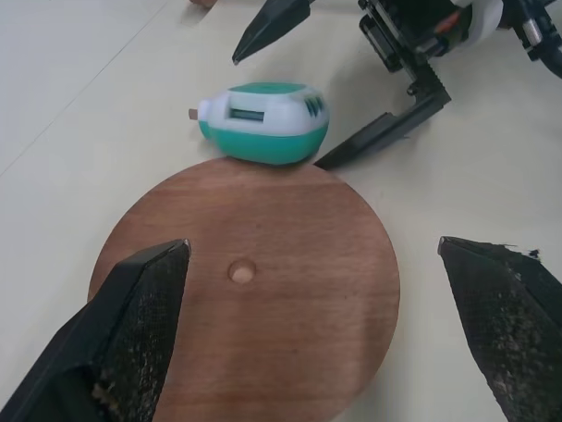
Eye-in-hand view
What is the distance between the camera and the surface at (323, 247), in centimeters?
17.1 cm
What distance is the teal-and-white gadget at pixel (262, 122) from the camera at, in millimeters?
186 mm
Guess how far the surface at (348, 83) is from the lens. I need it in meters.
0.251 m
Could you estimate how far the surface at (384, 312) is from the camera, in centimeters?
15.1 cm
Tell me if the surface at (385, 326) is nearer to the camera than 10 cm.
No
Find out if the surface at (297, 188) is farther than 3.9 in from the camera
Yes
